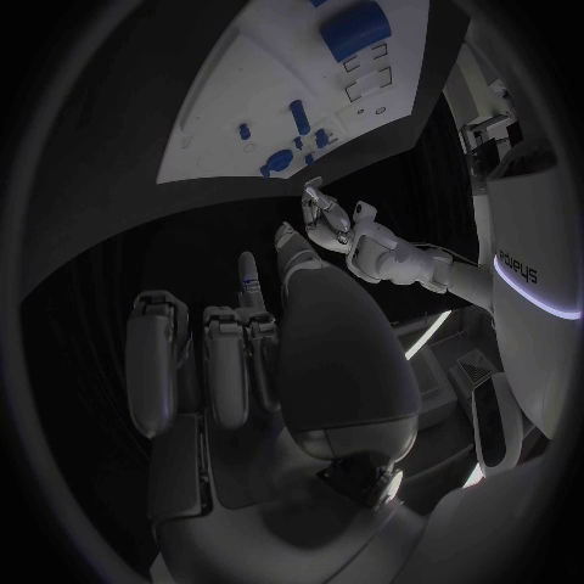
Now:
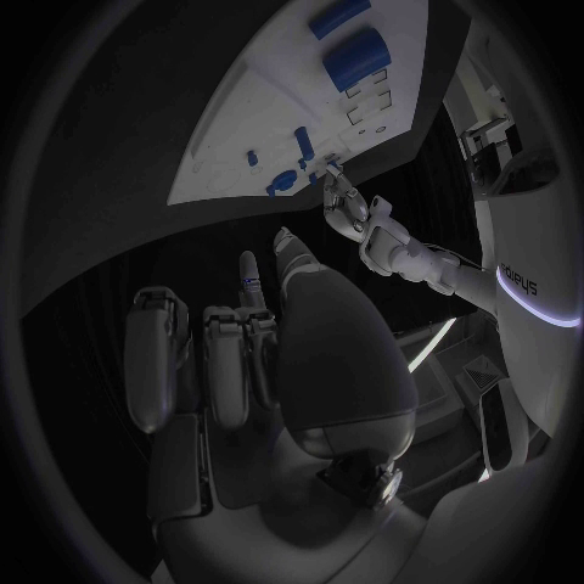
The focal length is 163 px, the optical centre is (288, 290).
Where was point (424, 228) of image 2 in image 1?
[421, 218]
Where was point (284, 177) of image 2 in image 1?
[279, 156]
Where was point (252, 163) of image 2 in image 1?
[244, 137]
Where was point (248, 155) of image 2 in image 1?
[241, 128]
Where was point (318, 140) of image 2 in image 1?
[314, 117]
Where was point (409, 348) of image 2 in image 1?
[404, 338]
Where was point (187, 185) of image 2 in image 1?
[177, 162]
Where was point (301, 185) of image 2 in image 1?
[296, 167]
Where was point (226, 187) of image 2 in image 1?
[218, 166]
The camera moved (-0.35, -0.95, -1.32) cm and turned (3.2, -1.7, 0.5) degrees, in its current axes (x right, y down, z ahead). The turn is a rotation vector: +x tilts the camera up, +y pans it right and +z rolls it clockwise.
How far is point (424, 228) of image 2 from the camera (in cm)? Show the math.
Same point in image 1: (421, 218)
Lens distortion: too large to triangulate
Estimated depth ≈ 97.4 cm
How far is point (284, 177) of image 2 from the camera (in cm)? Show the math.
Same point in image 1: (279, 156)
Lens distortion: too large to triangulate
Estimated depth ≈ 33.2 cm
